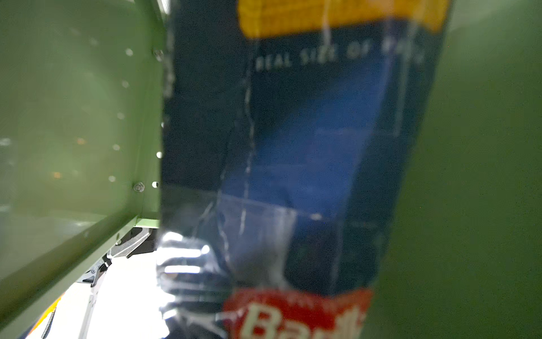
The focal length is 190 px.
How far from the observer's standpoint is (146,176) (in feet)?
0.65

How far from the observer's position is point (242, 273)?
5.3cm

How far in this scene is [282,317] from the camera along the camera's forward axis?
5.2 cm

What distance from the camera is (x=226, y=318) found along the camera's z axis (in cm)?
6.5

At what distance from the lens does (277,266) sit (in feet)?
0.17

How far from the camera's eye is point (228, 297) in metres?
0.07

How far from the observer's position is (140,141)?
19.4 cm

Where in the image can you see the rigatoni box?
(293,147)
